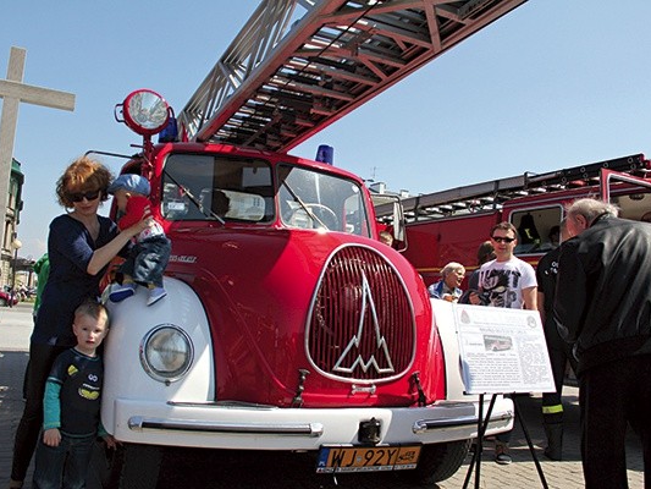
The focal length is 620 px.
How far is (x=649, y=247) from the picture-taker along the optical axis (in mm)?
2999

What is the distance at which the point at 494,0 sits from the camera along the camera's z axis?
484 centimetres

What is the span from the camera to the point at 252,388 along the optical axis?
3.07m

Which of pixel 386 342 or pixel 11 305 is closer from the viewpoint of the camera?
pixel 386 342

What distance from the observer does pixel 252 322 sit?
3171 mm

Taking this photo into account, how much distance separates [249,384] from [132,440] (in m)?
0.61

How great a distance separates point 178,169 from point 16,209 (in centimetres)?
6294

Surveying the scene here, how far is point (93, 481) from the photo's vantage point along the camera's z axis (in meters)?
3.19

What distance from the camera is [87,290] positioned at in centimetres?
323

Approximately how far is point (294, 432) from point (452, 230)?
21.8 feet

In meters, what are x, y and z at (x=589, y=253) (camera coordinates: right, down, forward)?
(1.27, 0.04, 2.98)

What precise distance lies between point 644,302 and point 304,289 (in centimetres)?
163

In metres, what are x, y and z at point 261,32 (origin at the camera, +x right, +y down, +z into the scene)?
(-0.70, -2.33, 6.76)

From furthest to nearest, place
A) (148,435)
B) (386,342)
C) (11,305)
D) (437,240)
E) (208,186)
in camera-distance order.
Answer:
(11,305) → (437,240) → (208,186) → (386,342) → (148,435)

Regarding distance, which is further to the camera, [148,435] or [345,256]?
[345,256]

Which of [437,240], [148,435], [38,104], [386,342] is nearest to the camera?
[148,435]

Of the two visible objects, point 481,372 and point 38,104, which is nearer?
point 481,372

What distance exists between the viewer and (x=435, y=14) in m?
5.16

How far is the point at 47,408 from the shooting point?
290 centimetres

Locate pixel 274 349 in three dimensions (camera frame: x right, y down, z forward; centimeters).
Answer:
(-26, 53, 312)

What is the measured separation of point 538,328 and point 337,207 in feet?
6.27

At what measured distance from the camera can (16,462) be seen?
3148 millimetres

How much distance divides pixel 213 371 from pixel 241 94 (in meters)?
4.14
